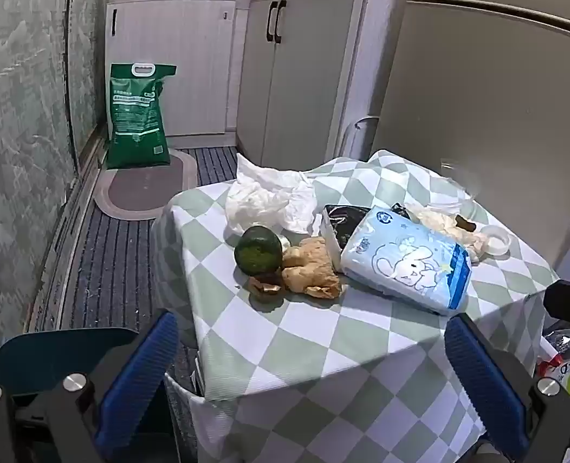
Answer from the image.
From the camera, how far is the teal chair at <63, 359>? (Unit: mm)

About 319 millimeters.

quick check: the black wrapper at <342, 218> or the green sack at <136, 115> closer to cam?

The black wrapper.

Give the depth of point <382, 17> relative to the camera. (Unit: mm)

About 495 millimeters.

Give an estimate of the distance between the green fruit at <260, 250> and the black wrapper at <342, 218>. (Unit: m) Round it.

About 0.07 meters.

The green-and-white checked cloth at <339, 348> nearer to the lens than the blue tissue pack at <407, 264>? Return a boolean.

True

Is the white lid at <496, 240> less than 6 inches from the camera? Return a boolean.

False

